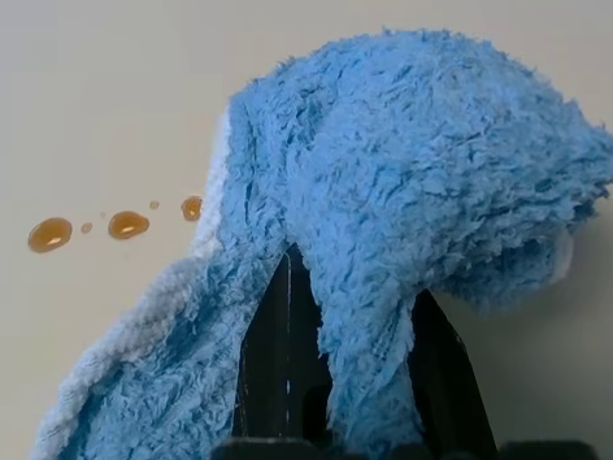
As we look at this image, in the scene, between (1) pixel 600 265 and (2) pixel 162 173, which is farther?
(2) pixel 162 173

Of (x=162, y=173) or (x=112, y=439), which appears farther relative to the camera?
(x=162, y=173)

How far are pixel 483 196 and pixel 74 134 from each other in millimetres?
207

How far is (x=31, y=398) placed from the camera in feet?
0.58

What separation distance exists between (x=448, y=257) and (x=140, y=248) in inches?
5.42

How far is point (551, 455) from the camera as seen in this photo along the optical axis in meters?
0.06

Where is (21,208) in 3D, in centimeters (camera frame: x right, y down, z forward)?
(-12.6, -1.0, 22.3)

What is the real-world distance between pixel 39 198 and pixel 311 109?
0.17m

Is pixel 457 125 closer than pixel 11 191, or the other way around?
pixel 457 125

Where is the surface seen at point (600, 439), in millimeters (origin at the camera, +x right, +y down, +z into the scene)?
(75, 54, 132)

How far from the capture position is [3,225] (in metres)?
0.22

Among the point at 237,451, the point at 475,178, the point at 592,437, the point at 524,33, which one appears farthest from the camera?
the point at 524,33

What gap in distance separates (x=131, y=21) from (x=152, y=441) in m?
0.23

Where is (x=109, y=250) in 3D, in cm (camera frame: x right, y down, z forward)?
(-7.7, 0.8, 19.9)

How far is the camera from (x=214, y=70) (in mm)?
229

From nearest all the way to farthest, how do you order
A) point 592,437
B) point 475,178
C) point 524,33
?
point 475,178
point 592,437
point 524,33

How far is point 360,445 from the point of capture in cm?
7.7

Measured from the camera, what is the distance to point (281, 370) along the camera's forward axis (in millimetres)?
82

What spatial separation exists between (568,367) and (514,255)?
0.06 meters

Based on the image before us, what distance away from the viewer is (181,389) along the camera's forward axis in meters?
0.10

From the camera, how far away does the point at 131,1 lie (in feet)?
0.89

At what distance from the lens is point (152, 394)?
0.331 ft

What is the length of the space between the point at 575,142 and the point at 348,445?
0.212 feet
